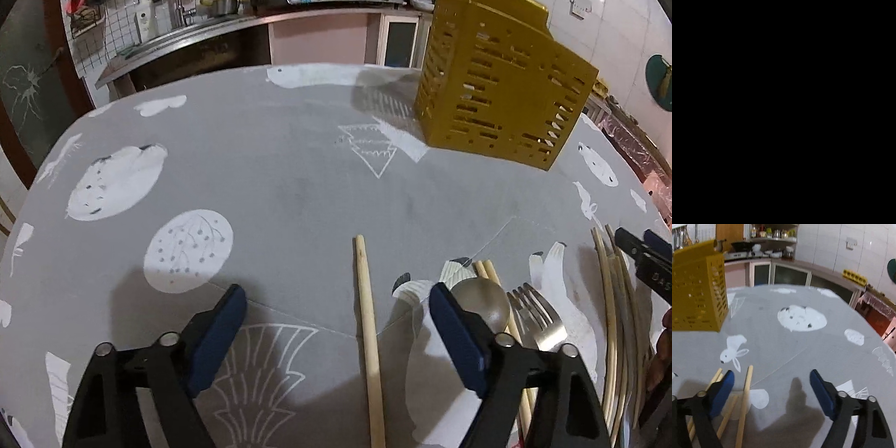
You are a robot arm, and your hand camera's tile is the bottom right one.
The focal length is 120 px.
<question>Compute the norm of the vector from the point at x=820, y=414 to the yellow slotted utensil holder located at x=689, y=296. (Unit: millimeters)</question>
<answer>roughly 243 mm</answer>
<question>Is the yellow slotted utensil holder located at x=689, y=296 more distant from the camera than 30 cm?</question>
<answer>No</answer>
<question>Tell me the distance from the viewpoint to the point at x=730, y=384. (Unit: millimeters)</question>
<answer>It's about 92 mm away.</answer>
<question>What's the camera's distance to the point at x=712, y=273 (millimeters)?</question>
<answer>The depth is 128 mm.</answer>
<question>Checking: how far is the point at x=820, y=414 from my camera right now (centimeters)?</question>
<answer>10.8 cm from the camera.</answer>
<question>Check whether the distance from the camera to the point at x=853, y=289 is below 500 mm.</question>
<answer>No</answer>
